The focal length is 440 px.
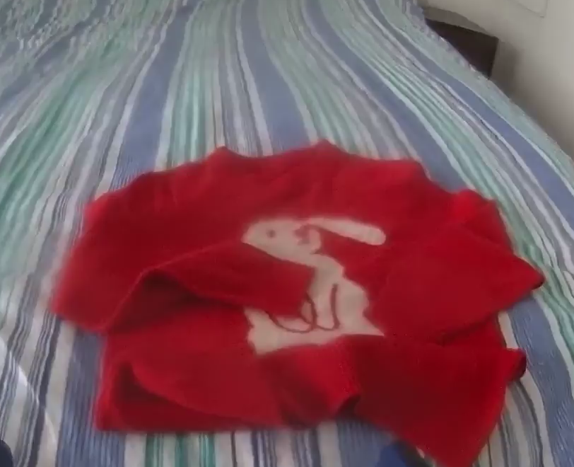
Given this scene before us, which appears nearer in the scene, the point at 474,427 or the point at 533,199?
the point at 474,427

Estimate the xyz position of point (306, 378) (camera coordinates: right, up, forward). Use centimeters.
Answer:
(1.5, -9.7, 28.4)

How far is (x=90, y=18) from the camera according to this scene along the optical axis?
1.17 metres

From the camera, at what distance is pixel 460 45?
5.105ft

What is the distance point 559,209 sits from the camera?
0.55 meters

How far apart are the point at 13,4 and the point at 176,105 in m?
1.19

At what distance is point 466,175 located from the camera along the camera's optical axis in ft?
1.88

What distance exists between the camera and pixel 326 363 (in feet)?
0.95

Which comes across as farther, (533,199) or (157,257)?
(533,199)

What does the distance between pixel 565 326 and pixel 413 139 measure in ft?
1.10

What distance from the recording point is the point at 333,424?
28.9cm

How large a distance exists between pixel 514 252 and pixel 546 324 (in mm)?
106

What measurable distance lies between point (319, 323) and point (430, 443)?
13.3cm

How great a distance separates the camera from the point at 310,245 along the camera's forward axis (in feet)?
1.40

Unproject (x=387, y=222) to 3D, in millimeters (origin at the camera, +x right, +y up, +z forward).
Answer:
(109, 14, 465)

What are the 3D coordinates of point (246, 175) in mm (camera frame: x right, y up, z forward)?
(-45, 68, 502)

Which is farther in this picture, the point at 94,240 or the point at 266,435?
the point at 94,240

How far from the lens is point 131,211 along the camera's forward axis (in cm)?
42.2

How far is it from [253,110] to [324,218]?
0.856 feet

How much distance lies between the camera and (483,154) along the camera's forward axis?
616 millimetres

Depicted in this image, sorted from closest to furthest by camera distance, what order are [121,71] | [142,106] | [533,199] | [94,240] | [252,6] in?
[94,240], [533,199], [142,106], [121,71], [252,6]

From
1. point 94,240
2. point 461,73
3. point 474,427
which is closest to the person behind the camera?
point 474,427

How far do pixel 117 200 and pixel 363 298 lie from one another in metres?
0.25
